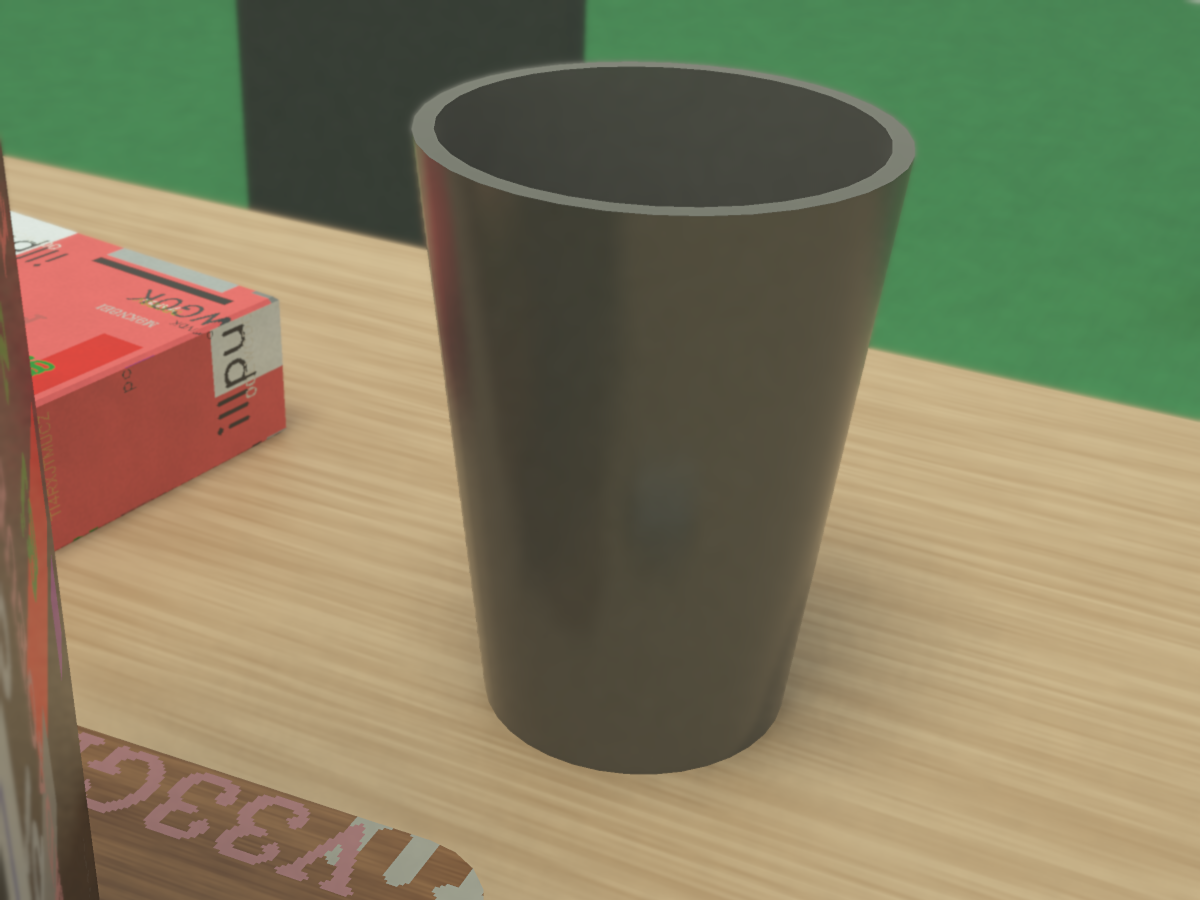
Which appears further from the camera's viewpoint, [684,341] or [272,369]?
[272,369]

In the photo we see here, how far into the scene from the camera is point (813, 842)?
244 millimetres

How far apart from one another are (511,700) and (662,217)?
8.7 cm

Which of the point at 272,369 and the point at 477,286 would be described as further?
the point at 272,369

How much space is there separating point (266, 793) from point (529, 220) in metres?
0.094

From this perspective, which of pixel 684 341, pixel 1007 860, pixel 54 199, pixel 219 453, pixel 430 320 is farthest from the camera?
pixel 54 199

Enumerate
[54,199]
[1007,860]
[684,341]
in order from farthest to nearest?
[54,199] > [1007,860] > [684,341]

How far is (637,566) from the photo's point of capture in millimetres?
235

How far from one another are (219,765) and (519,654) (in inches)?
1.85

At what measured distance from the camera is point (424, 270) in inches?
16.83

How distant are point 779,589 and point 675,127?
0.239 feet

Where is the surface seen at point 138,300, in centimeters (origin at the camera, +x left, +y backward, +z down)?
(8.8, -33.1, -2.8)

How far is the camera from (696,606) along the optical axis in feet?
0.786

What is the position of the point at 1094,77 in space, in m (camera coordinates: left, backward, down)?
(-1.032, -3.633, -0.777)

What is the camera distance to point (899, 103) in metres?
3.414

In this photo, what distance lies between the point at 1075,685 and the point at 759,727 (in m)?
0.055

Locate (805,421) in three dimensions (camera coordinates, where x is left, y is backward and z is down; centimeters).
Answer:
(-2.7, -23.0, -0.4)

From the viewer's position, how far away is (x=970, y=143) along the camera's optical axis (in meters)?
3.200

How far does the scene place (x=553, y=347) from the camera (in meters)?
0.219

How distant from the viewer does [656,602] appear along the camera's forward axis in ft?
0.782

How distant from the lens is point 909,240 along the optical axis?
107.96 inches
